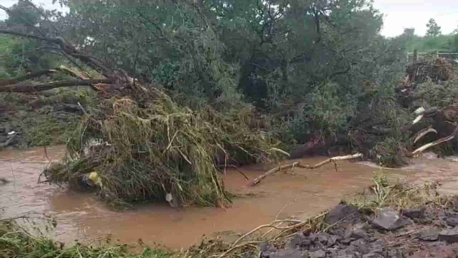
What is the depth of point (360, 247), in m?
5.535
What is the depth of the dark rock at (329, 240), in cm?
587.9
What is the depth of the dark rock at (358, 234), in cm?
588.7
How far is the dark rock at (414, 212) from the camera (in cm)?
655.5
